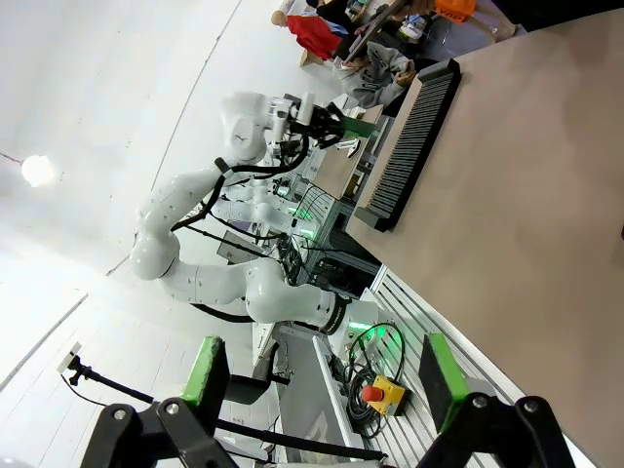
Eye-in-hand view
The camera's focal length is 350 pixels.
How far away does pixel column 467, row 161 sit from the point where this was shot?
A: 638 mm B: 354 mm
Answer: A: 638 mm
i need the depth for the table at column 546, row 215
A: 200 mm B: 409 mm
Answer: B: 409 mm
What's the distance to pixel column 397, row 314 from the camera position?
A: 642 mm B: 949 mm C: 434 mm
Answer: B: 949 mm
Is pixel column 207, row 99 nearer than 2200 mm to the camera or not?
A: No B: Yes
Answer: A: No
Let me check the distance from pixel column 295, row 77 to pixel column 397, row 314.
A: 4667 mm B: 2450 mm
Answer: A: 4667 mm
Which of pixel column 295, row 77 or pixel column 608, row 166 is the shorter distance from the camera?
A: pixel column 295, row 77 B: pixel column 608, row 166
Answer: B: pixel column 608, row 166
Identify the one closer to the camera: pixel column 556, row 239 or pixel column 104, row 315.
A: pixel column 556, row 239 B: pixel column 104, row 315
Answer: A: pixel column 556, row 239
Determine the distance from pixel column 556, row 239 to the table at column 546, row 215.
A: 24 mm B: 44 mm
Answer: B: 44 mm
